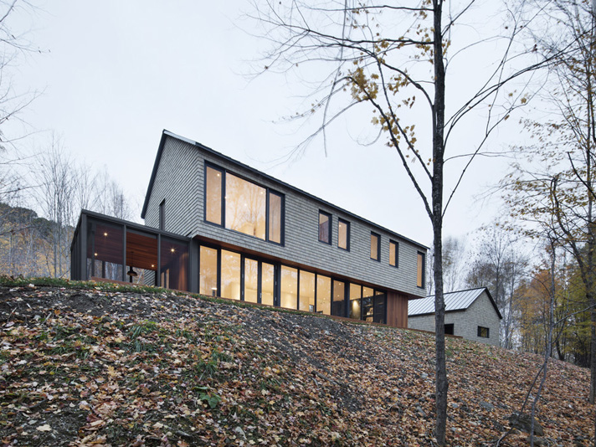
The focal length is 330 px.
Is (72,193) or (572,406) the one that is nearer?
(572,406)

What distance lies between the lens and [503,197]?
8.54 metres

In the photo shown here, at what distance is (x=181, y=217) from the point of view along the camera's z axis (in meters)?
10.9

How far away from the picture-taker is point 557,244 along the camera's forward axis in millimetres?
7593

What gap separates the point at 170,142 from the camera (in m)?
12.4

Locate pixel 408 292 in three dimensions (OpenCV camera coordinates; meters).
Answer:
(5.65, 3.52, 16.83)

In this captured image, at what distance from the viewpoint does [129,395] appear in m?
3.81

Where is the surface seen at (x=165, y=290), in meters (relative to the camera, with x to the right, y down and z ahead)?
(-3.10, 1.55, 7.74)

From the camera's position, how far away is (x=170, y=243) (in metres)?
10.2

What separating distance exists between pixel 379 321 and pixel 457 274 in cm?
2079

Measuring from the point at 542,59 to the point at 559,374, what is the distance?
12620mm

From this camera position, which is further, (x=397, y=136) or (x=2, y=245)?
(x=2, y=245)

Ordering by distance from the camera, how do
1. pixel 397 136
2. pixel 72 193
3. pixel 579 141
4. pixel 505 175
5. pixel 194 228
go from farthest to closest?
pixel 72 193
pixel 194 228
pixel 505 175
pixel 579 141
pixel 397 136

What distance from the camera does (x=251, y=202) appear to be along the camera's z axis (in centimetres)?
1140

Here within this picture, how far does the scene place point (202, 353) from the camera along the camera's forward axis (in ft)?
16.6

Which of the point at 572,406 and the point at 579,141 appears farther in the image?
the point at 572,406

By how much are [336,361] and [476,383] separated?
4.00 m

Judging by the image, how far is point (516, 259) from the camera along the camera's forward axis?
25.3m

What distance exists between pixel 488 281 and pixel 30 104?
34007mm

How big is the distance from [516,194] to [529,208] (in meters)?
0.67

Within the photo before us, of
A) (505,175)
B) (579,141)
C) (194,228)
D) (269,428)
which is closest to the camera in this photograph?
(269,428)

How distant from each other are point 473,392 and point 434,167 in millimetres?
5994

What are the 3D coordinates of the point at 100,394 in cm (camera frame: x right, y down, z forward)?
(-220, 190, 368)
